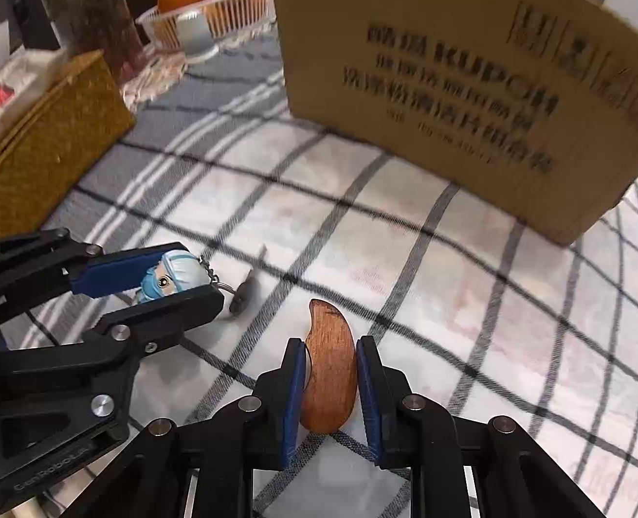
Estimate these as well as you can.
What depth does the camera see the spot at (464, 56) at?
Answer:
~0.106 m
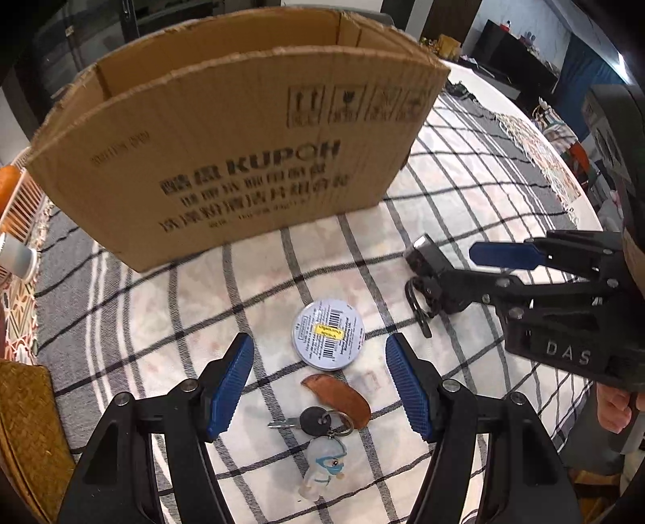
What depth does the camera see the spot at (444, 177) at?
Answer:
~0.257 m
